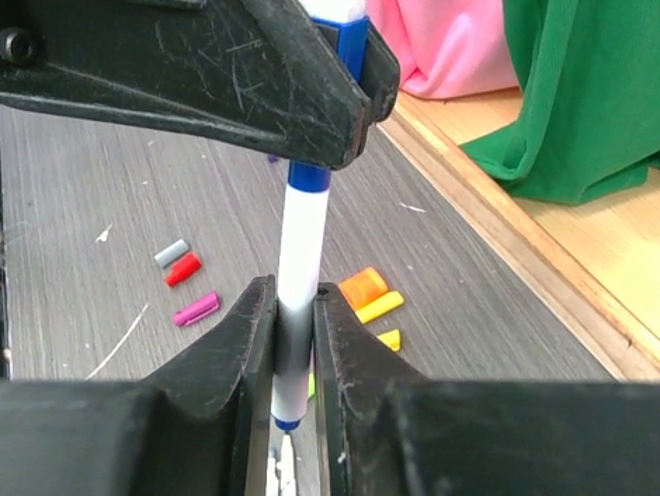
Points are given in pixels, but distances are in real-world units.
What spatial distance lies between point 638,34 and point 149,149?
17.61 inches

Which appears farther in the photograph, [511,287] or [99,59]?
[511,287]

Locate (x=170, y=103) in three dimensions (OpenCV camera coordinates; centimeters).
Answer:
(-3.0, -2.8, 10.3)

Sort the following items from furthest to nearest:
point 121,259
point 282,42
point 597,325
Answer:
point 121,259
point 597,325
point 282,42

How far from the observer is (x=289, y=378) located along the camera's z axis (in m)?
0.13

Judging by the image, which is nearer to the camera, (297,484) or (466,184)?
(297,484)

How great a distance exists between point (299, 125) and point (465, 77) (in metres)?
0.46

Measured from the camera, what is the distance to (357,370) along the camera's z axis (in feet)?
0.28

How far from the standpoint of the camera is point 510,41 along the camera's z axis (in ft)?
1.17

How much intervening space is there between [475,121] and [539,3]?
211 millimetres

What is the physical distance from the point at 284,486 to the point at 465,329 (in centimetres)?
17.3

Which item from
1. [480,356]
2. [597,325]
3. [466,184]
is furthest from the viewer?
[466,184]

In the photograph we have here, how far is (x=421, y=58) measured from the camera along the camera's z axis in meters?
0.53

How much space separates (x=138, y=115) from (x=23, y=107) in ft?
0.08

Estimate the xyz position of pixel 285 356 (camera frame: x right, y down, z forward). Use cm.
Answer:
(-1.0, 2.5, 12.9)

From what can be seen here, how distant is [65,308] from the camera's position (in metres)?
0.48

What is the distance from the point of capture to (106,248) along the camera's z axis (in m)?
0.51

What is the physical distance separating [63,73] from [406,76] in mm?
479

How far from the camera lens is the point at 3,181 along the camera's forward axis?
57.4 centimetres

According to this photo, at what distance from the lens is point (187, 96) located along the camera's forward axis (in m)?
0.10

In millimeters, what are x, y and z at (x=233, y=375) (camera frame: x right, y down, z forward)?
(-14, 19, 83)

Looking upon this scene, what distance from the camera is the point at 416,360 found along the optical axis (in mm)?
416
